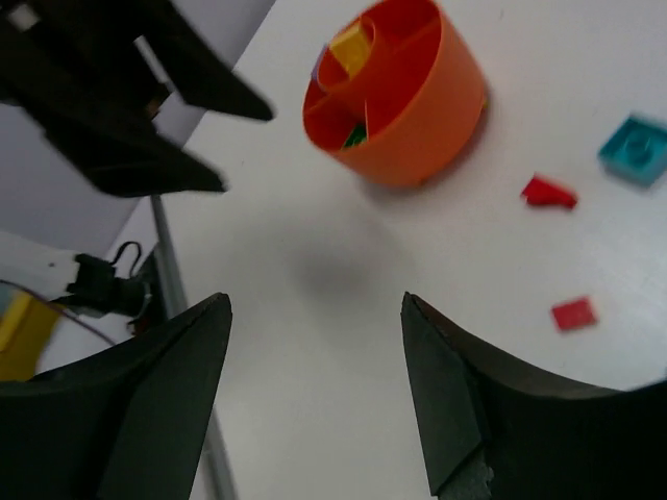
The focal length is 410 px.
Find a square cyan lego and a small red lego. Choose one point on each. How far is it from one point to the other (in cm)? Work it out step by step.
Square cyan lego: at (633, 155), depth ≈ 25.4 cm
Small red lego: at (543, 192), depth ≈ 29.1 cm
Offset across the image ≈ 4.1 cm
Depth offset = 29.1 − 25.4 = 3.7 cm
Straight-line distance = √(offset across the image² + depth offset²) = √(4.1² + 3.7²) = 5.5 cm
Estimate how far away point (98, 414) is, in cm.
6.4
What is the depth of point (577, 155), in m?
0.29
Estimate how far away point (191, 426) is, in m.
0.11
